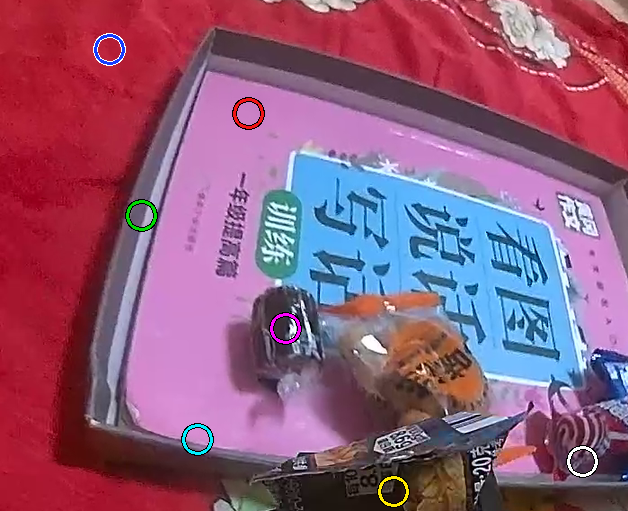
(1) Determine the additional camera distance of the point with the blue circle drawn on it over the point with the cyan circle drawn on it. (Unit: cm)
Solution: 9.2 centimetres.
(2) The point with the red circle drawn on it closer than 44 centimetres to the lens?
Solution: Yes.
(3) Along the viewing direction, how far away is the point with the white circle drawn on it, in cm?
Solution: 21.5 centimetres.
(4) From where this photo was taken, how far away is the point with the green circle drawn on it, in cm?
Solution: 21.8 centimetres.
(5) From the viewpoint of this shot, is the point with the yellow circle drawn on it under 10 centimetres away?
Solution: Yes.
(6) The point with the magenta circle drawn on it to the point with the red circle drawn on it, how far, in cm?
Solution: 14.1 centimetres.
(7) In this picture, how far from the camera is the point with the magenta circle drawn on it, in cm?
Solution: 20.1 centimetres.
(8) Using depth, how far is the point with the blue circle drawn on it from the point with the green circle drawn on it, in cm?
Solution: 12.7 centimetres.
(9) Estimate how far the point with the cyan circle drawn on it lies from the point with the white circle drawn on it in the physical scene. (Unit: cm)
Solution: 16.6 centimetres.
